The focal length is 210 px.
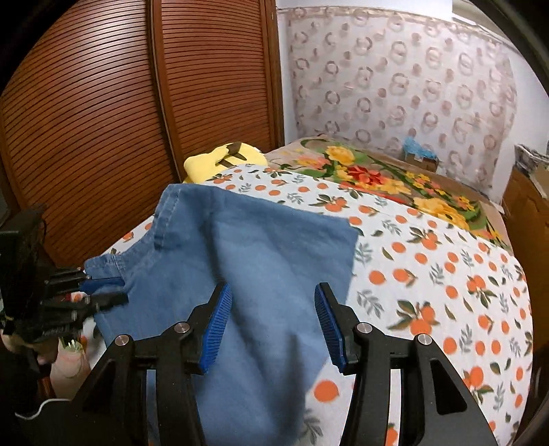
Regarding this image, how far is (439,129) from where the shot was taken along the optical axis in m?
1.298

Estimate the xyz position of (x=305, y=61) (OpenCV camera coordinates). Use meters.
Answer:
(0.342, -1.720, 1.632)

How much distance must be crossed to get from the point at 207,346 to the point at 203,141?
1.015 m

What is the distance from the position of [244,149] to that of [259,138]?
1.548 ft

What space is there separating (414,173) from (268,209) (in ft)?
4.048

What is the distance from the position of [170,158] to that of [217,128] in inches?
10.84

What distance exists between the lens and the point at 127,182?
71.9cm

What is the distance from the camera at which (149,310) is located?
0.191 metres

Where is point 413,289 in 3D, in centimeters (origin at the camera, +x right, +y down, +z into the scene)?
(17.1, 6.6, 21.6)

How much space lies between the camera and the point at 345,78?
154.8cm

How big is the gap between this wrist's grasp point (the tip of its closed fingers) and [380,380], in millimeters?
86

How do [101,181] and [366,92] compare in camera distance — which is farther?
[366,92]

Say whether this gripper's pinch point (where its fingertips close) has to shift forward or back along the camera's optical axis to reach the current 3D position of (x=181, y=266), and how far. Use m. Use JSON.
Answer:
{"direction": "forward", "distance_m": 0.111}

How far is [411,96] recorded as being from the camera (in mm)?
1297

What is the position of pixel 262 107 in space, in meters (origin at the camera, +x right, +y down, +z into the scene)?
(-0.053, -0.759, 1.140)

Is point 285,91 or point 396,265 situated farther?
point 285,91

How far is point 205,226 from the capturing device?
26.7 centimetres

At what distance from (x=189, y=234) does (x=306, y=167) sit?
0.868 m

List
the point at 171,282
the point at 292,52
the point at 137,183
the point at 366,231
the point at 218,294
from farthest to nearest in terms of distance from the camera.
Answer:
the point at 292,52
the point at 137,183
the point at 366,231
the point at 171,282
the point at 218,294

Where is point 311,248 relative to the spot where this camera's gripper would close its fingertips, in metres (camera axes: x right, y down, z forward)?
(0.042, -0.022, 0.101)

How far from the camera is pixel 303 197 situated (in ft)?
1.245

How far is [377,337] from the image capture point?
69 mm

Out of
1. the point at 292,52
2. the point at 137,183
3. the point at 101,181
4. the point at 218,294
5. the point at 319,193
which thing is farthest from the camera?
the point at 292,52

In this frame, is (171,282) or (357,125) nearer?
(171,282)

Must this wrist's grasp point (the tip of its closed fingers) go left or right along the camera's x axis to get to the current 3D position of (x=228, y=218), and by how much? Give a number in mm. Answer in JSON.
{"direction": "left", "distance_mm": 52}

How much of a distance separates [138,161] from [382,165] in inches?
49.71

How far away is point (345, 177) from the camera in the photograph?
1005 mm
